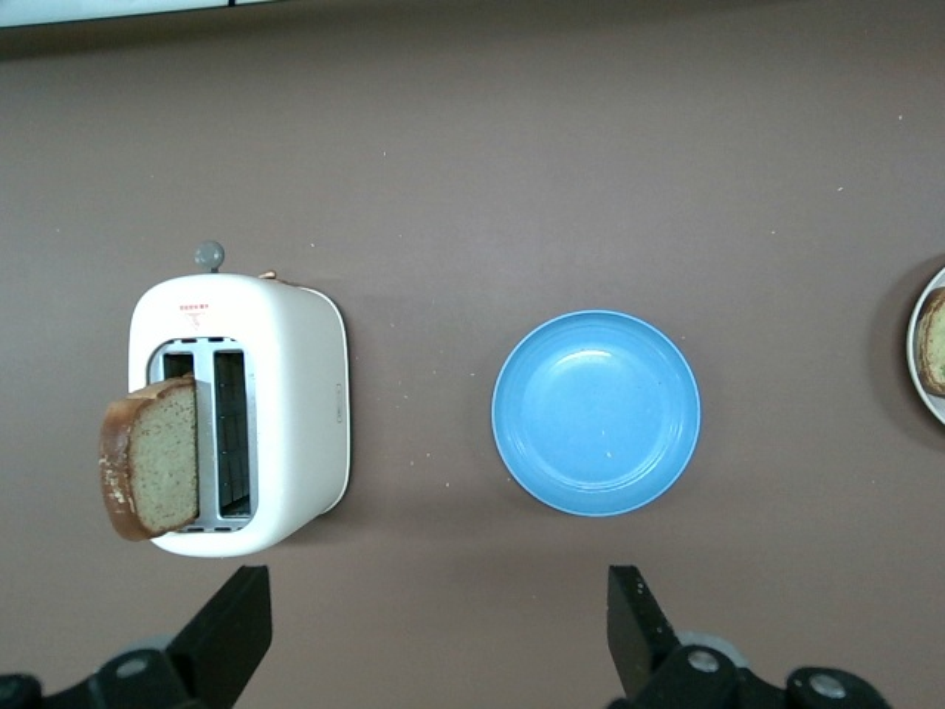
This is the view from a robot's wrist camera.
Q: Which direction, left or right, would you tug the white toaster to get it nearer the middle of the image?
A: right
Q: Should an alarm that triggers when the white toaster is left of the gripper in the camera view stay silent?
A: no
